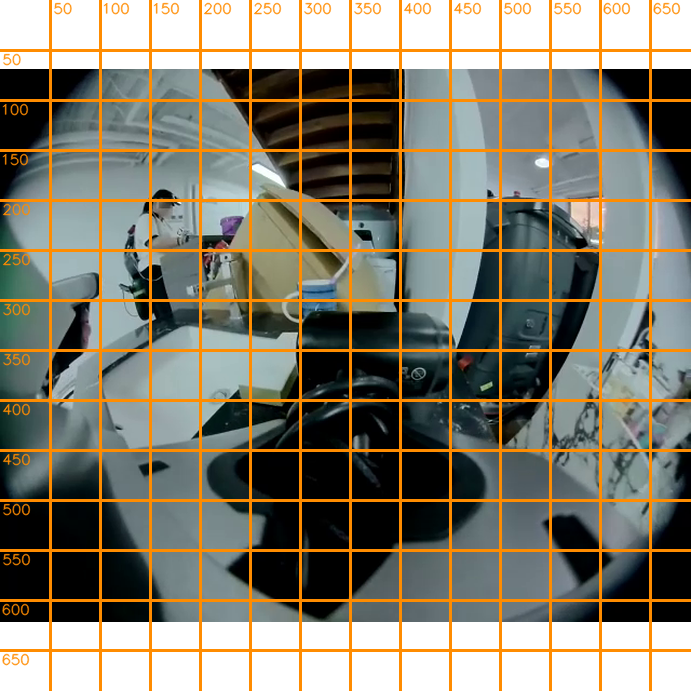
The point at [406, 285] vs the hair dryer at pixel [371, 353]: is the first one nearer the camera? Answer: no
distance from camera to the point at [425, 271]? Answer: around 795 mm
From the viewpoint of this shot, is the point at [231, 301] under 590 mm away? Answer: yes
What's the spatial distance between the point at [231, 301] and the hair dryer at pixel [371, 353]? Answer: around 409 mm
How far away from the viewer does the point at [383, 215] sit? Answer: around 1055 mm
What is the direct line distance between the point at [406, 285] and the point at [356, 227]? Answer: around 655 mm
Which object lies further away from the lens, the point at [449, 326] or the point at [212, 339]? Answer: the point at [449, 326]
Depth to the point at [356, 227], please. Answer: around 1086 mm
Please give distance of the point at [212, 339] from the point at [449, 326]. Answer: around 722 mm
